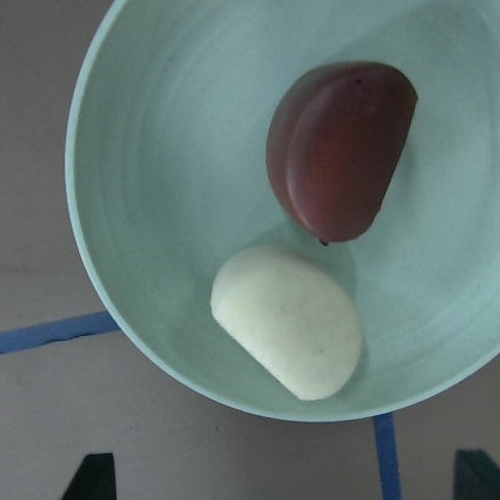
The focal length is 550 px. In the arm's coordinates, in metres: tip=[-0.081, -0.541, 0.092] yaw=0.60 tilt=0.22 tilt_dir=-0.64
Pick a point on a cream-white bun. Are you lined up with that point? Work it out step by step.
Cream-white bun: at (288, 319)
Going straight down, the gripper lands at: (260, 376)
Error right in the picture ≈ 0.011 m
Error up in the picture ≈ 0.024 m
Picture right, in the arm's axes = (cos(yaw), sin(yaw)) = (cos(0.60), sin(0.60)) = (0.825, 0.565)
Picture up, in the arm's axes = (-sin(yaw), cos(yaw)) = (-0.565, 0.825)
Move = error right × picture right + error up × picture up = 0.011 × (0.825, 0.565) + 0.024 × (-0.565, 0.825) = (-0.004, 0.026) m
Goal = tip + move = (-0.081, -0.541) + (-0.004, 0.026) = (-0.085, -0.515) m
Length of the move = √((-0.004)² + 0.026²) = 0.026 m
Lined up (within 0.02 m)? 0.026 ≥ 0.02, so no
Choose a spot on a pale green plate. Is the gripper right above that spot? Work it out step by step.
Pale green plate: at (164, 157)
Going straight down, the gripper lands at: (260, 376)
Error right in the picture ≈ -0.034 m
Error up in the picture ≈ 0.080 m
Picture right, in the arm's axes = (cos(yaw), sin(yaw)) = (cos(0.60), sin(0.60)) = (0.825, 0.565)
Picture up, in the arm's axes = (-sin(yaw), cos(yaw)) = (-0.565, 0.825)
Move = error right × picture right + error up × picture up = -0.034 × (0.825, 0.565) + 0.080 × (-0.565, 0.825) = (-0.073, 0.047) m
Goal = tip + move = (-0.081, -0.541) + (-0.073, 0.047) = (-0.154, -0.494) m
Length of the move = √((-0.073)² + 0.047²) = 0.087 m
Lined up (within 0.02 m)? 0.087 ≥ 0.02, so no
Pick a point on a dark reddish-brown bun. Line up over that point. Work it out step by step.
Dark reddish-brown bun: at (336, 148)
Going straight down, the gripper lands at: (260, 376)
Error right in the picture ≈ 0.024 m
Error up in the picture ≈ 0.085 m
Picture right, in the arm's axes = (cos(yaw), sin(yaw)) = (cos(0.60), sin(0.60)) = (0.825, 0.565)
Picture up, in the arm's axes = (-sin(yaw), cos(yaw)) = (-0.565, 0.825)
Move = error right × picture right + error up × picture up = 0.024 × (0.825, 0.565) + 0.085 × (-0.565, 0.825) = (-0.028, 0.084) m
Goal = tip + move = (-0.081, -0.541) + (-0.028, 0.084) = (-0.109, -0.457) m
Length of the move = √((-0.028)² + 0.084²) = 0.089 m
Lined up before the move (within 0.02 m)? 0.089 ≥ 0.02, so no
